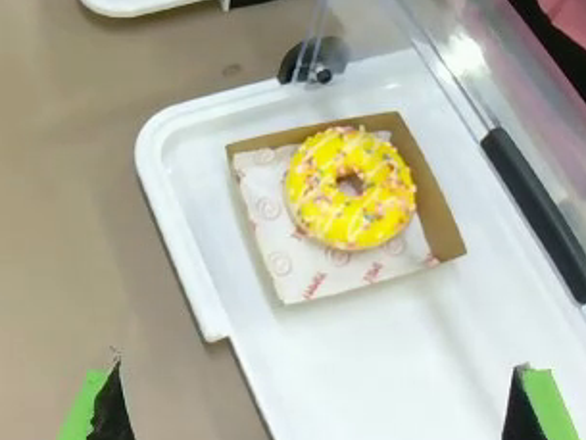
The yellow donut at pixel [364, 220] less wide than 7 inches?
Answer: yes
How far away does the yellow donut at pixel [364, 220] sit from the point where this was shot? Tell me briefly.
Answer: 19.0 inches.
